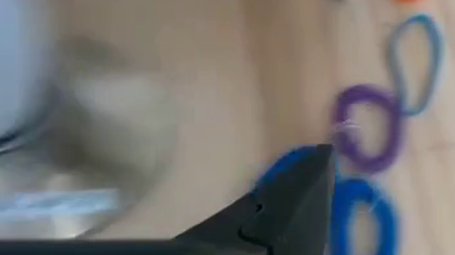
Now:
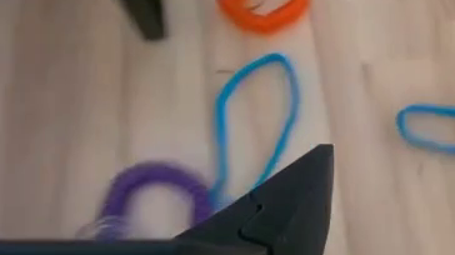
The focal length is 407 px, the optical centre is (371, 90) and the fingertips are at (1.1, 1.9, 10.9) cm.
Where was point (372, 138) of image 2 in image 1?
out of view
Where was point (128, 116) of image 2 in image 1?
[332, 51]
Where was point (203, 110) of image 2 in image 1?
[379, 51]
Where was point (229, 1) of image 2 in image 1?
out of view
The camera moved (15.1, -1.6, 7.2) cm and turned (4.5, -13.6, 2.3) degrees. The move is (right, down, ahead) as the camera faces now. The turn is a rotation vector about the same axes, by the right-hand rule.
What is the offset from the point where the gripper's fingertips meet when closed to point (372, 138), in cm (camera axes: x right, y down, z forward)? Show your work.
Same point in image 1: out of view, so can't triangulate
Estimated depth ≈ 20.3 cm
Right of the camera = (x - centre x) · depth / focal length = (372 - 371) · 20.3 / 407 = 0.0 cm
Down from the camera = (y - centre y) · depth / focal length = (138 - 90) · 20.3 / 407 = 2.4 cm
Offset = (right, down, depth) - fingertips = (0.0, 2.4, 20.3) - (1.1, 1.9, 10.9) = (-1.1, 0.5, 9.4) cm
Between the fingers? no
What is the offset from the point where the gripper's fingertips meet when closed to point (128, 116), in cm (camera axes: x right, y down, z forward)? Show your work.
Same point in image 1: (332, 51)
Lens distortion: small
With the camera's turn undone = (332, 51) rotated by (-4.5, 13.6, -2.3) degrees = (428, 83)
Parallax in x = 428 - 128 = 300 px
Pixels from centre = 428 - 371 = 57 px
Depth = (focal length · move right - pixels from centre · move ahead) / parallax = (407 · 15.1 - 57 · 7.2) / 300 = (6145.7 - 410.4) / 300 = 5735.3 / 300 = 19.1 cm
Right of the camera = (x - centre x) · depth / focal length = (128 - 371) · 19.1 / 407 = -11.4 cm
Down from the camera = (y - centre y) · depth / focal length = (116 - 90) · 19.1 / 407 = 1.2 cm
Offset = (right, down, depth) - fingertips = (-11.4, 1.2, 19.1) - (1.1, 1.9, 10.9) = (-12.5, -0.7, 8.2) cm
Between the fingers? no
